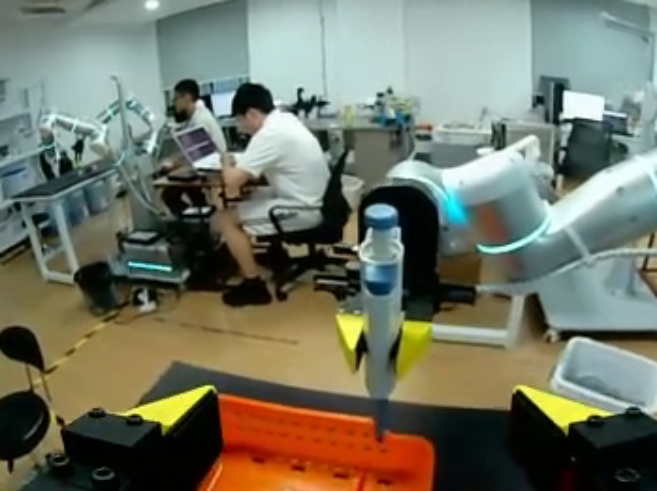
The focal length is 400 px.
What's the z-distance of the pipette at (381,305) from the camera? Answer: About 0.23 meters.
Has point (569,38) got more than 2 meters of space between it and the camera? Answer: Yes.
Point (656,405) — depth? Answer: About 0.94 meters.
